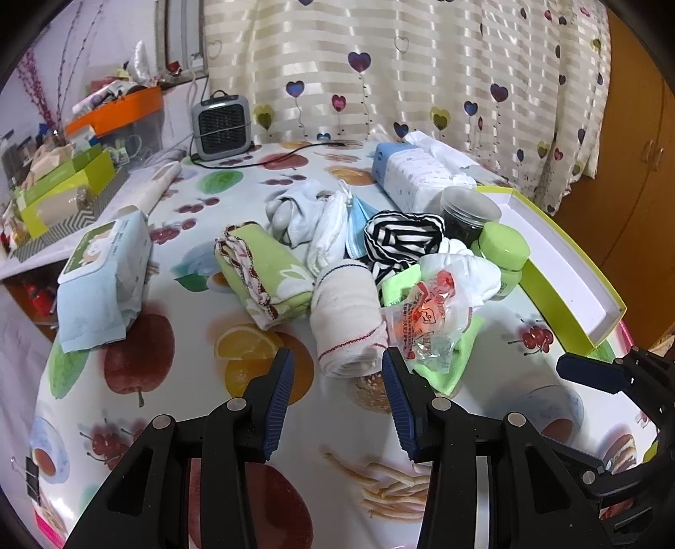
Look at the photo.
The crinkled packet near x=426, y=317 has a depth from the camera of 15.6 cm.
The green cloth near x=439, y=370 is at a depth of 15.6 cm.
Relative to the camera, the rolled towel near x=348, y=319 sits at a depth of 15.3 cm.
